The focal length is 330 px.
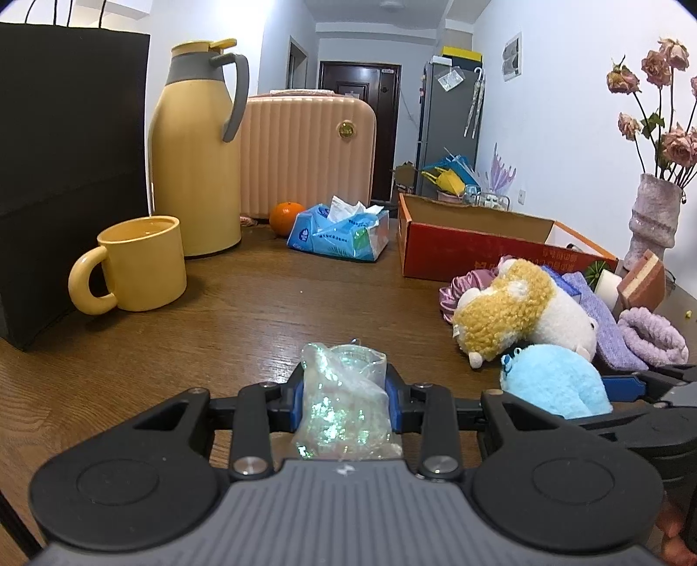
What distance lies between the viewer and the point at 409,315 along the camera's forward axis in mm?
321

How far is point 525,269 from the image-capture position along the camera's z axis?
0.812ft

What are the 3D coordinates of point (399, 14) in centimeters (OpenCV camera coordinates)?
(65.2, -345.5, 294.2)

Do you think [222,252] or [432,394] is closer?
[432,394]

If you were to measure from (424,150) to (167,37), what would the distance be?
110.40 inches

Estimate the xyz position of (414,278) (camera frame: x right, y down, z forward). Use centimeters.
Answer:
(8.5, -1.5, 40.3)

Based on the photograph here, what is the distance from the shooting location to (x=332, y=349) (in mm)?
126

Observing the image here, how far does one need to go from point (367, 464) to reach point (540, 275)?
0.815 ft

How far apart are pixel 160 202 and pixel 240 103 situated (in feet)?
0.559

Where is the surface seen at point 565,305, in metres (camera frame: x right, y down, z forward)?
(0.183, 0.013, 0.229)

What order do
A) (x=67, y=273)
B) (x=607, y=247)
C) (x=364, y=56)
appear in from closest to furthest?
1. (x=67, y=273)
2. (x=607, y=247)
3. (x=364, y=56)

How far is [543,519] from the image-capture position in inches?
1.47

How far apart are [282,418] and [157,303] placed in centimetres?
26.6

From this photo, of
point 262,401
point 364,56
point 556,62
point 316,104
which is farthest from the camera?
point 364,56

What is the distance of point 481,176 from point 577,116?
154.9 cm

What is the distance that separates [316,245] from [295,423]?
36.5 cm

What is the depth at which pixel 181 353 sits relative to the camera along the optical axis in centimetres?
23.9

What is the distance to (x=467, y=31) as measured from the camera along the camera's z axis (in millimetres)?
2640

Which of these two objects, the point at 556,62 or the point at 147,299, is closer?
the point at 147,299

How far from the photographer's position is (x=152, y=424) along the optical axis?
0.071m

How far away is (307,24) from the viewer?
3.099 m

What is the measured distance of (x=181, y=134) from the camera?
0.343 m

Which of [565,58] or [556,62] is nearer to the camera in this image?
[565,58]
